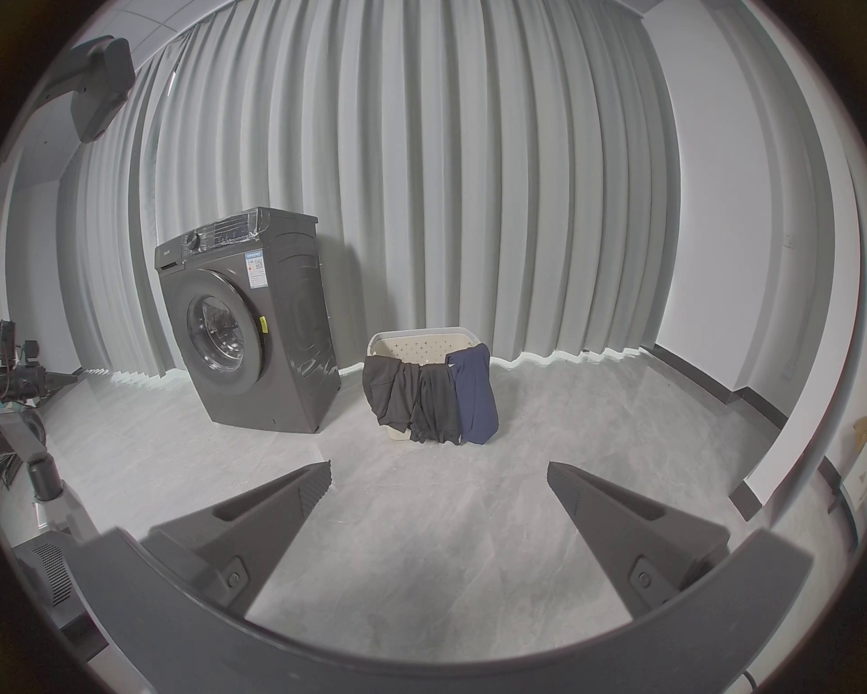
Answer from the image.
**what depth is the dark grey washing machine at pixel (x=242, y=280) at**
599 mm

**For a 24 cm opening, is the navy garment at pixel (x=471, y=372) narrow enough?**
yes

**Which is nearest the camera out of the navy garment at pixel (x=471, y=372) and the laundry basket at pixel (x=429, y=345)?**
the navy garment

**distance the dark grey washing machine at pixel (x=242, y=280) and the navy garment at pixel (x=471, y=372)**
784 mm

